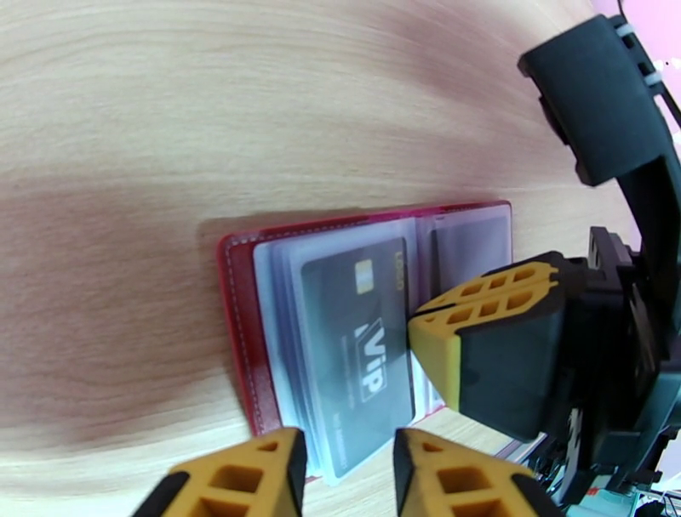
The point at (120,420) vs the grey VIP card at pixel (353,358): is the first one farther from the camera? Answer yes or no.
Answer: no
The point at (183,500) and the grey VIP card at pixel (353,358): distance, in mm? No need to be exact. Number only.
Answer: 85
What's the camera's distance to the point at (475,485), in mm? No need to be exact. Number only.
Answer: 66
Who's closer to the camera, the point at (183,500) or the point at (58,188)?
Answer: point at (183,500)
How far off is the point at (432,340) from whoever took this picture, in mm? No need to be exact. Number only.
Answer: 125
